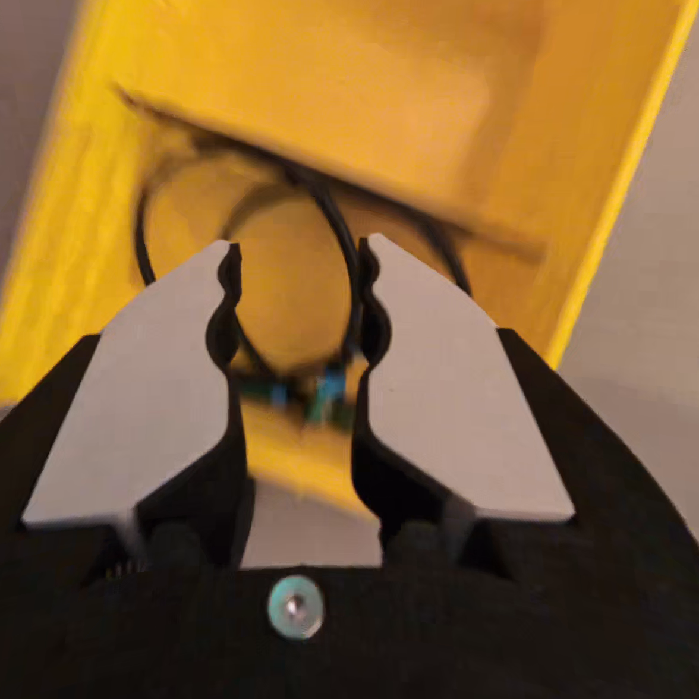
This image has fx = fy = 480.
**What's farther from the viewpoint: the point at 553,55 or the point at 454,461?**
The point at 553,55.

**So how far away from us is the point at 205,173 in this picture?**
257 millimetres.

**Is the point at 67,223 less than 80 millimetres from the camera?**
Nope.

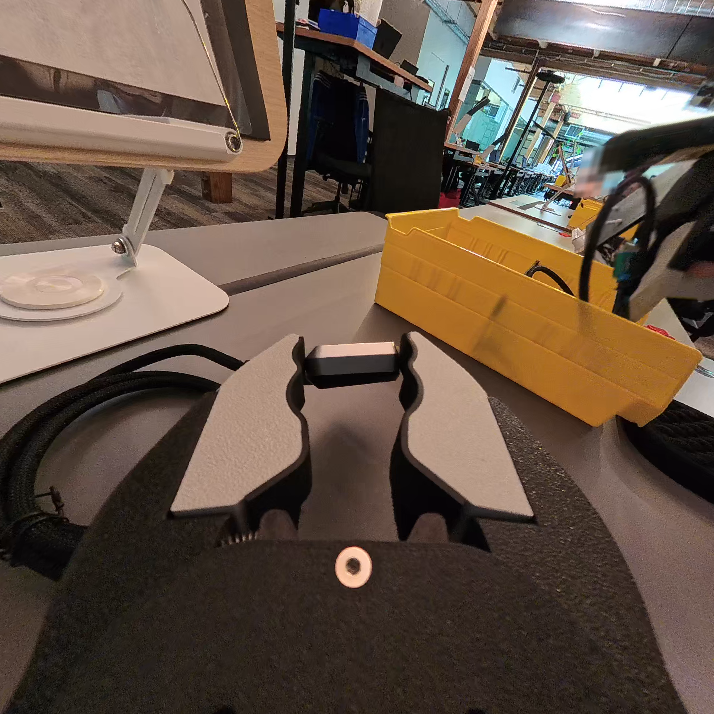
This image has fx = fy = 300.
**What's farther from the viewpoint: the point at 647,482 or the point at 559,268?**
The point at 559,268.

**So how far away from us is the point at 315,154 in this picture?**
2547 millimetres.

**Is the point at 191,210 less than 5000 millimetres from the camera?**
Yep.

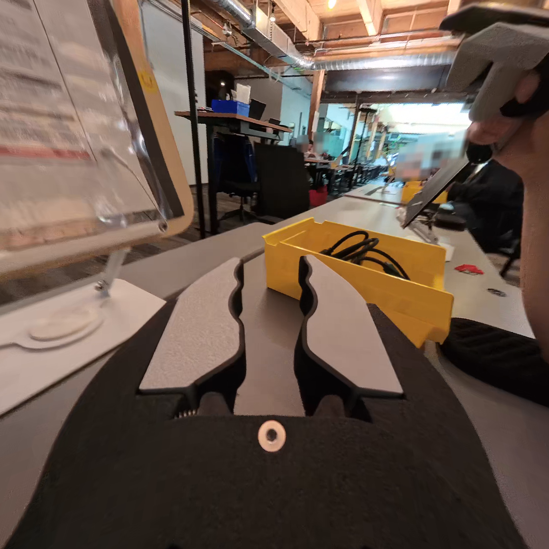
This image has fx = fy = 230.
**What's farther from the viewpoint: the point at 487,89 or the point at 256,29?**
The point at 256,29.

**So how far away from us is the point at 443,49 in this picture?**
4145 millimetres.

**Is the point at 258,35 less than 9000 millimetres from the camera?**
Yep.

